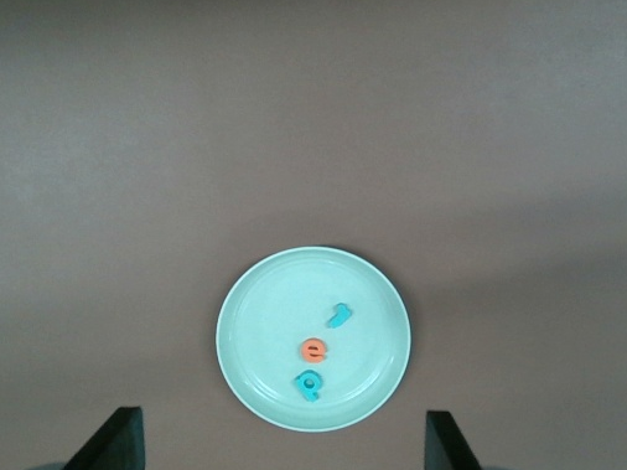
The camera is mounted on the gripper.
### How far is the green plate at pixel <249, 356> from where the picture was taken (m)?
0.507 metres.

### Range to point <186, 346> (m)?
0.514 metres.

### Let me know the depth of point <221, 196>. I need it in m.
0.491 metres.

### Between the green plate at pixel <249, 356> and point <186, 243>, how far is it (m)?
0.136 metres.

